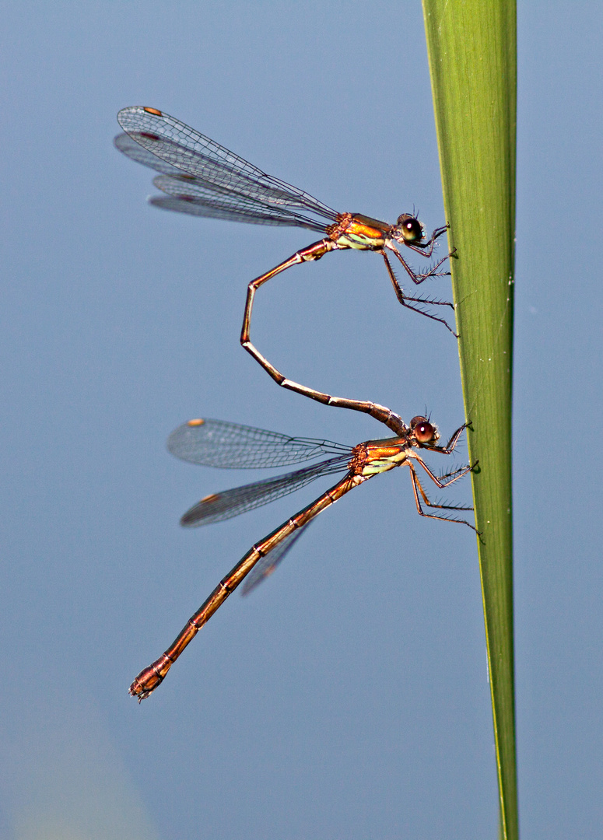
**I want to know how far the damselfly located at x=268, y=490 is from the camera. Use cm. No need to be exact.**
10 centimetres

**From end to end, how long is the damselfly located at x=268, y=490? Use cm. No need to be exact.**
4 centimetres

